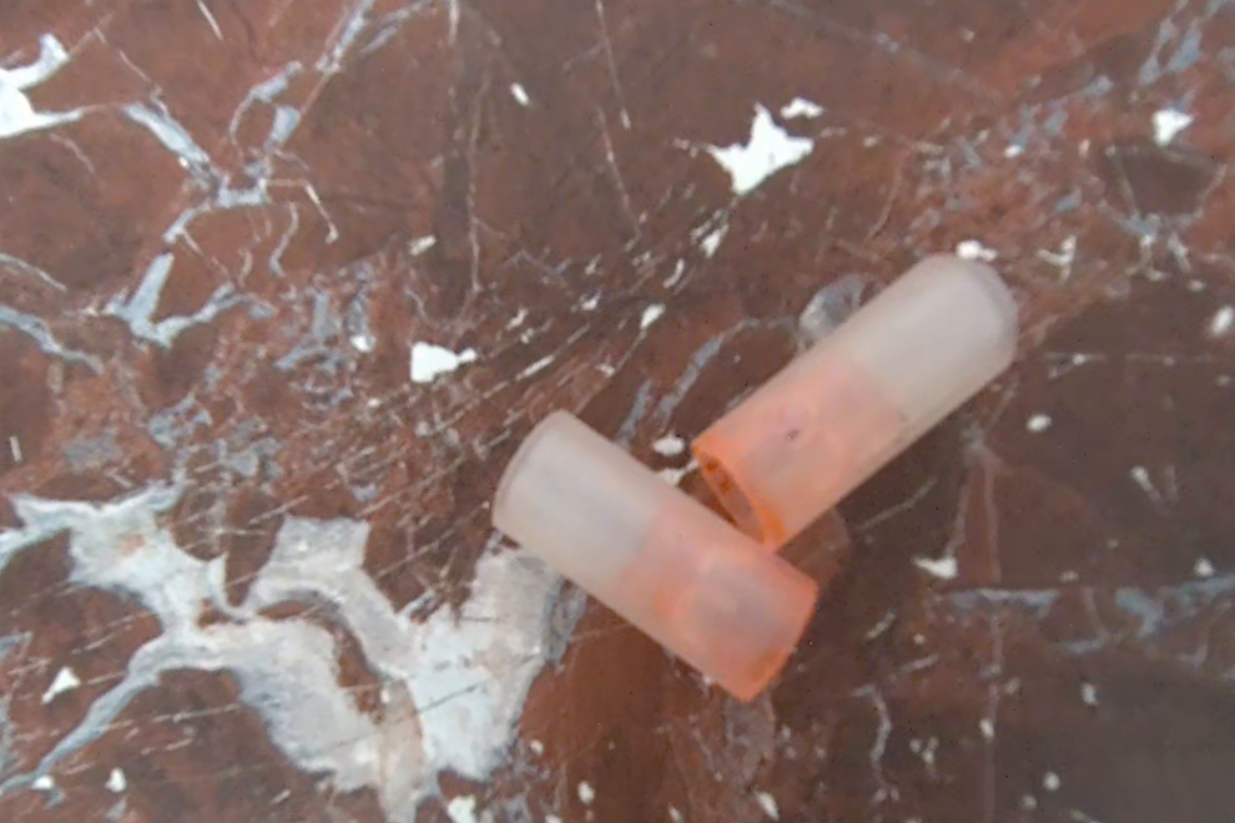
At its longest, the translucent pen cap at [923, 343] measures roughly 0.04 m.
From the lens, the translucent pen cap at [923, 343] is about 0.09 m away.
